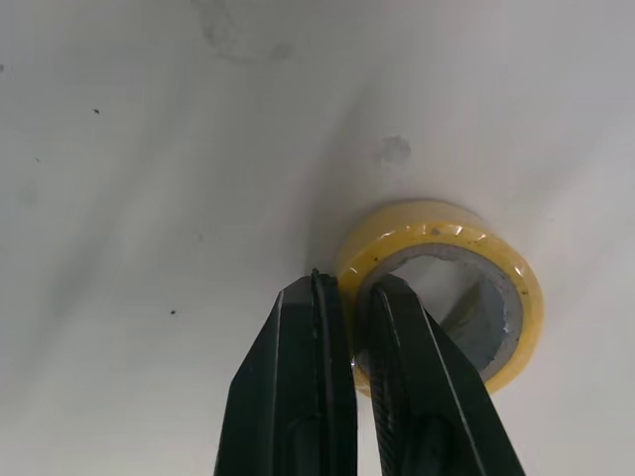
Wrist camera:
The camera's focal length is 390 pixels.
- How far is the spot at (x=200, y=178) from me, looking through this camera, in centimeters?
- Somewhere near 8.9 cm.
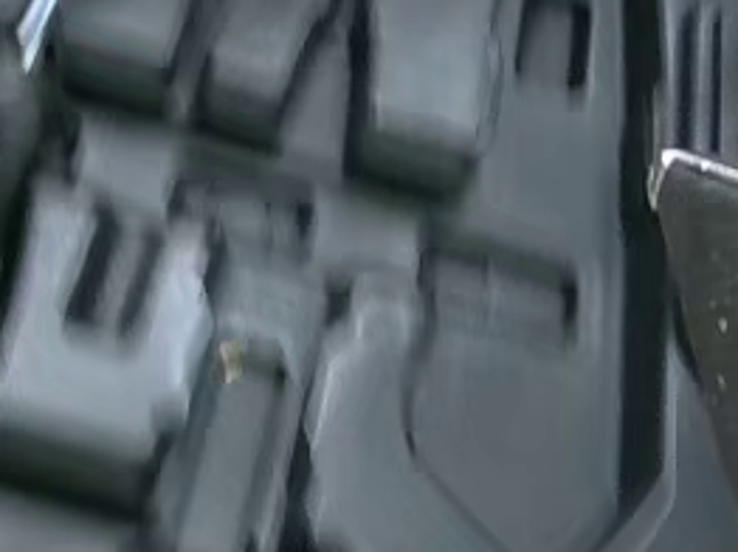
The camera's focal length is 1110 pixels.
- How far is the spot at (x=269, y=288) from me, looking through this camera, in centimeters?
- Somewhere near 18.1 cm.
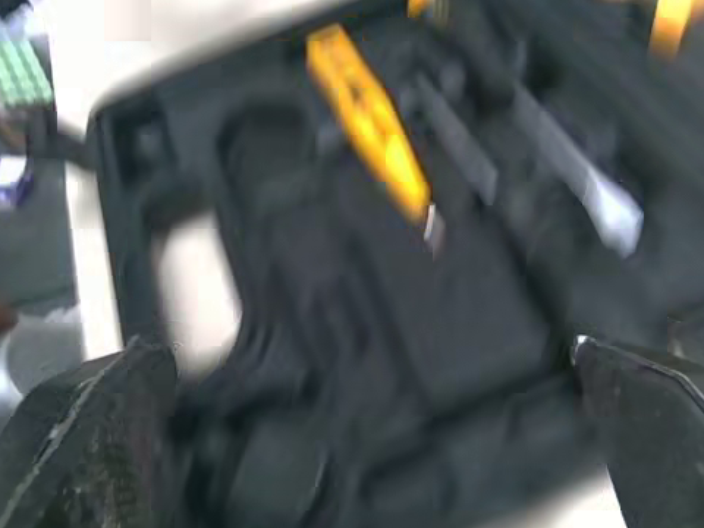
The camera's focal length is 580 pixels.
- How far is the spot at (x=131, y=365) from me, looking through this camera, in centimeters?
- Somewhere near 8.0 cm.
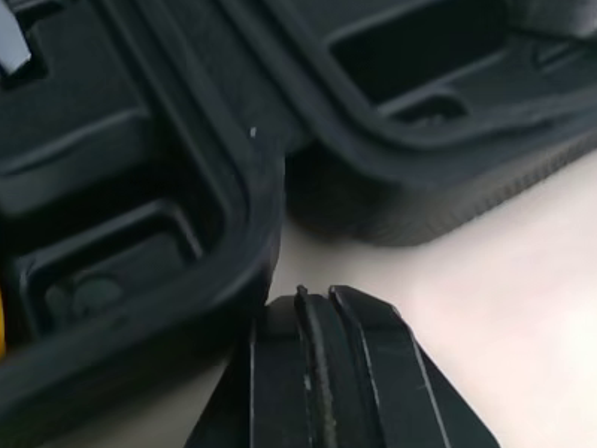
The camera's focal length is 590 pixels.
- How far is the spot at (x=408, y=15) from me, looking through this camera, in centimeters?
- Somewhere near 10.2 cm.
